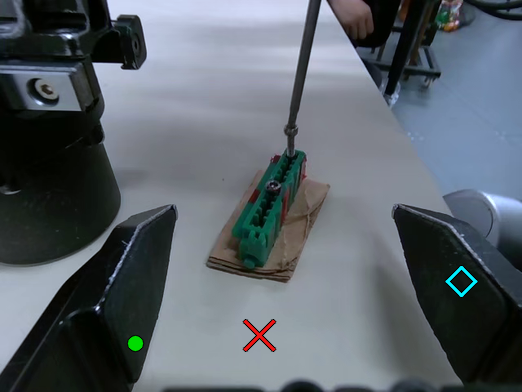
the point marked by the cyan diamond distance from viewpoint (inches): 2.7
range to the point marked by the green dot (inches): 2.7
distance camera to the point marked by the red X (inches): 3.4
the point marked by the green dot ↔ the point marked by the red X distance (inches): 1.3
